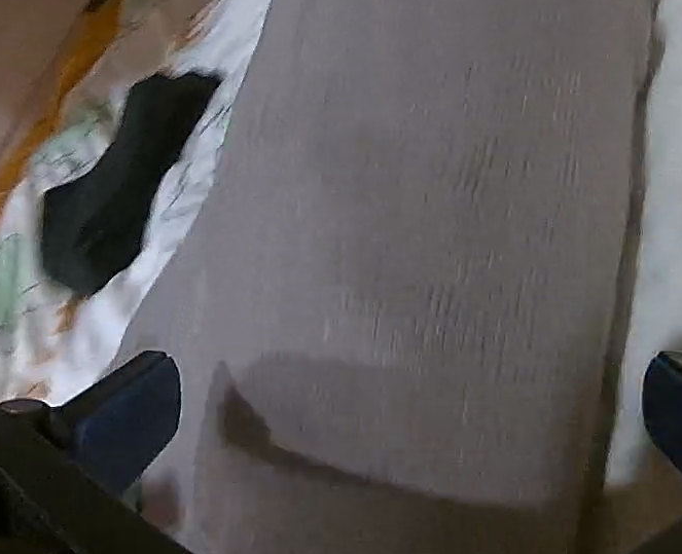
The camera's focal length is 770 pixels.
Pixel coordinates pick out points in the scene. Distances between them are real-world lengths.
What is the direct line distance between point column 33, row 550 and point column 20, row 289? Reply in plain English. They're about 87 centimetres apart.
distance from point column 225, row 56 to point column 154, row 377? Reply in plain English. My estimate is 62 centimetres.
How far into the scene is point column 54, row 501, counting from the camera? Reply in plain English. 7 centimetres.
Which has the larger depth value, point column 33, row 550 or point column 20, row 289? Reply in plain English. Point column 20, row 289 is farther.
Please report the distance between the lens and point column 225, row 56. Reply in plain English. Estimated at 70 centimetres.
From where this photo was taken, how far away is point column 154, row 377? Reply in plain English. It's about 12 centimetres away.
